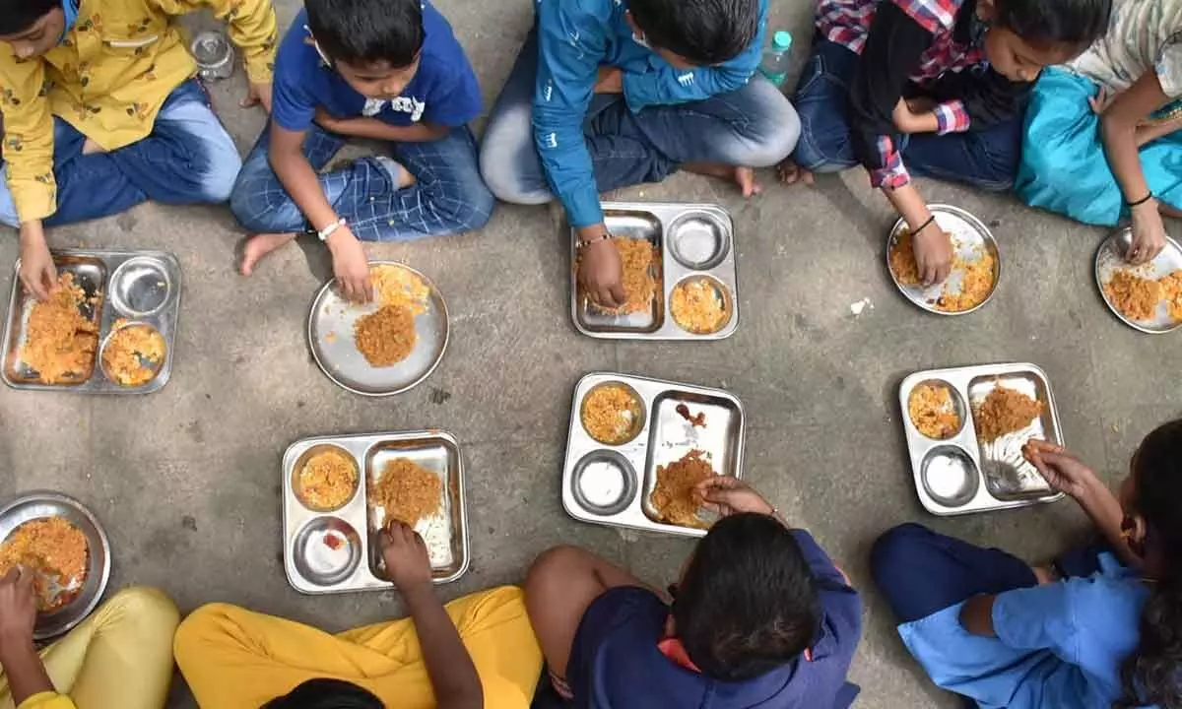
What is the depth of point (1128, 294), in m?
2.94
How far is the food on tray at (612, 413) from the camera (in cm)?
264.5
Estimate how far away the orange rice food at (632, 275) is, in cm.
270.7
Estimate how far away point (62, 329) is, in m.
2.46
